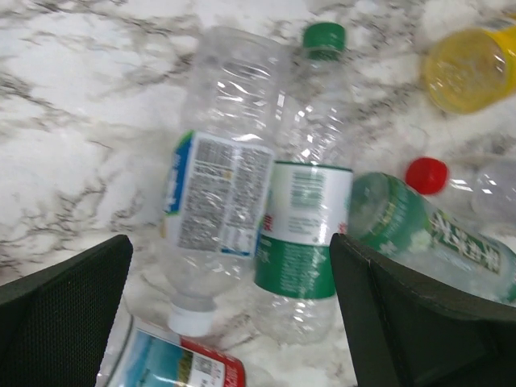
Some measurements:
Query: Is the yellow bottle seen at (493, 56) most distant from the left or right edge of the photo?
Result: left
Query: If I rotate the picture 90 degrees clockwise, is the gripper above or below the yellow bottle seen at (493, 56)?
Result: above
